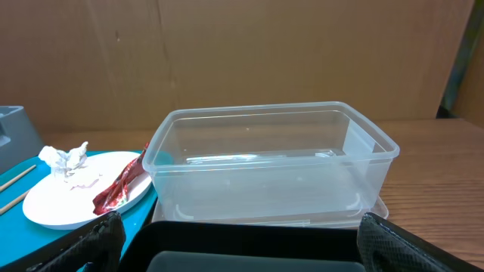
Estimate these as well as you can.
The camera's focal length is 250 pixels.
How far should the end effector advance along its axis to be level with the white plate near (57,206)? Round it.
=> approx. 21 cm
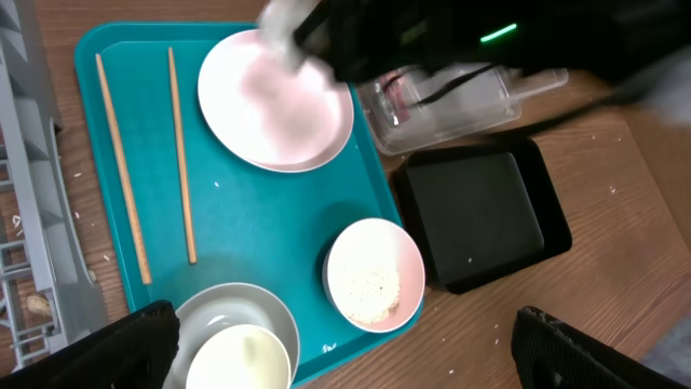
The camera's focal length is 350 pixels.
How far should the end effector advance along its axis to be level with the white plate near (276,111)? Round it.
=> approx. 35 cm
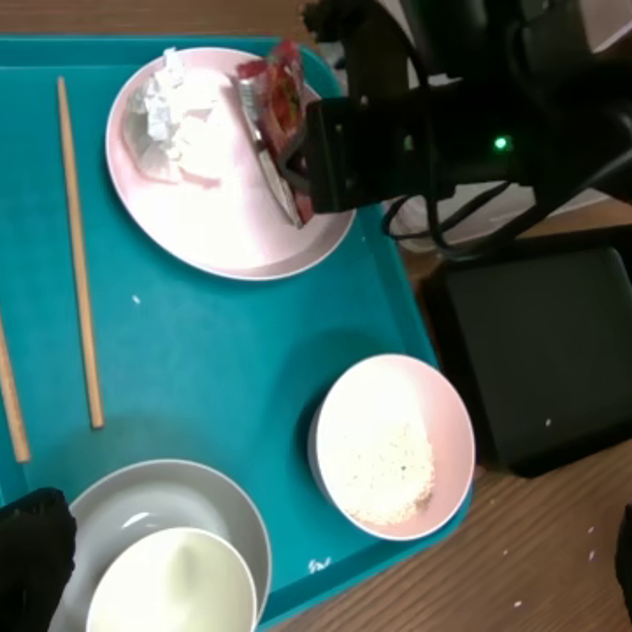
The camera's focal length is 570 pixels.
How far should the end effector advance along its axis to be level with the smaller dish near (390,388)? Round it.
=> approx. 28 cm
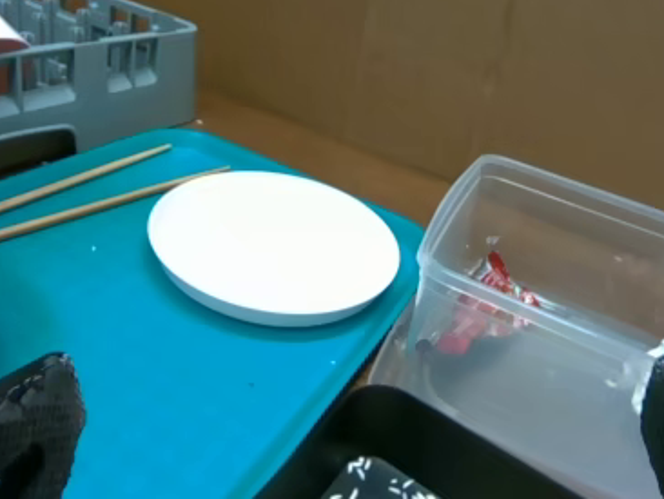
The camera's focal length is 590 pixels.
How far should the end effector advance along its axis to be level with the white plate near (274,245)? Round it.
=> approx. 31 cm
